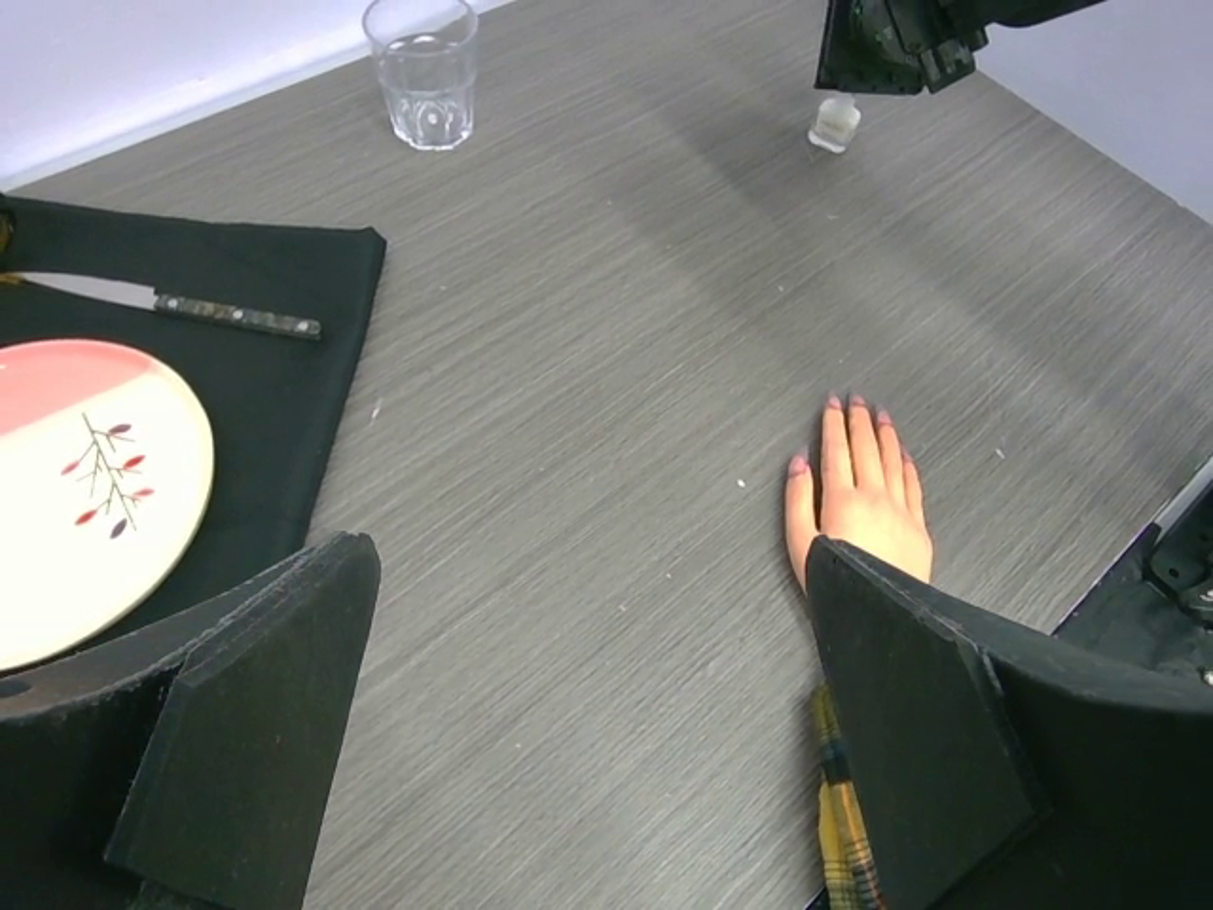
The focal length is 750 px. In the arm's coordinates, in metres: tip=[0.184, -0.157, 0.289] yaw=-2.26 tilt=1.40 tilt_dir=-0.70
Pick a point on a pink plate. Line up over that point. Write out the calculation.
Pink plate: pixel (107, 450)
Spot straight below the gripper: (560, 756)
Error right in the image ≈ -0.274 m
Error up in the image ≈ 0.164 m
Image right, in the arm's axes = (cos(yaw), sin(yaw)) = (cos(-2.26), sin(-2.26)) = (-0.636, -0.772)
Image up, in the arm's axes = (-sin(yaw), cos(yaw)) = (0.772, -0.636)
Move = error right · image right + error up · image up = -0.274 · (-0.636, -0.772) + 0.164 · (0.772, -0.636) = (0.301, 0.107) m
Target = tip + move = (0.184, -0.157) + (0.301, 0.107) = (0.485, -0.050) m
Length of the move = √(0.301² + 0.107²) = 0.319 m
Lined up already (within 0.02 m)? 0.319 ≥ 0.02, so no
